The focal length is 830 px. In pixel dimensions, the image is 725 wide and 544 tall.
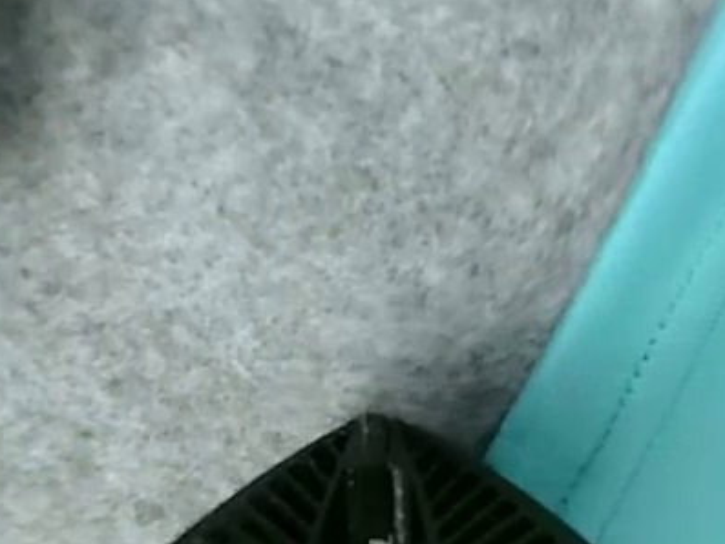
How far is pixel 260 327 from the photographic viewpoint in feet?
0.374

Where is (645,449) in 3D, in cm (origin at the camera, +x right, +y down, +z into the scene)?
(4.1, 2.6, 11.6)

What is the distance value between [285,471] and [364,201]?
36 millimetres

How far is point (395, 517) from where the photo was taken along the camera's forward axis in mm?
108

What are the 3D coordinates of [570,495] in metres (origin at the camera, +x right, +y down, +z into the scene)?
(0.030, 0.033, 0.119)

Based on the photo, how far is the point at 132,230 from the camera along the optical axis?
4.37 inches

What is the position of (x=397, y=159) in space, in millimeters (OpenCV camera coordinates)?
(4, -14, 105)

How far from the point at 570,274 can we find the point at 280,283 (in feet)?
0.127

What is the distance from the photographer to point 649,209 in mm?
103

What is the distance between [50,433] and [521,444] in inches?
2.66

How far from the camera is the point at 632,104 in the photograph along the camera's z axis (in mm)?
101

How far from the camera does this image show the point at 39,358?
0.388 feet

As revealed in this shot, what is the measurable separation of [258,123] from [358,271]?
0.074 feet

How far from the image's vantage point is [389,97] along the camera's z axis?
0.103 m

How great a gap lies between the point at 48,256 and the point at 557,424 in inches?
2.86

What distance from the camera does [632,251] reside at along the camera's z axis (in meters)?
0.105

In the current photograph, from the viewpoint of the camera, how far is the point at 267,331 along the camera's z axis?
11.4 cm

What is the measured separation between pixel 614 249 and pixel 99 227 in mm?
67
